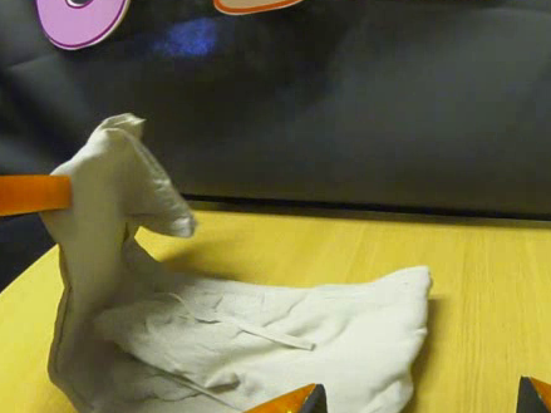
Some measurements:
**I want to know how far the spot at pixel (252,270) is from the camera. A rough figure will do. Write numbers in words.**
twenty-one inches

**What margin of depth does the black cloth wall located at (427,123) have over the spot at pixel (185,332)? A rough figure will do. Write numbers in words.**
three inches

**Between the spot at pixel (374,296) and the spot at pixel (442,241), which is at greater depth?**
the spot at pixel (442,241)

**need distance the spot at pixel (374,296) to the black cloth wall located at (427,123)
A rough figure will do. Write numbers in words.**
ten inches

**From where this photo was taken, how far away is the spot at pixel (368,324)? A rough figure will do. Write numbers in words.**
fourteen inches

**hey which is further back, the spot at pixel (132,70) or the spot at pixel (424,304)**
the spot at pixel (132,70)

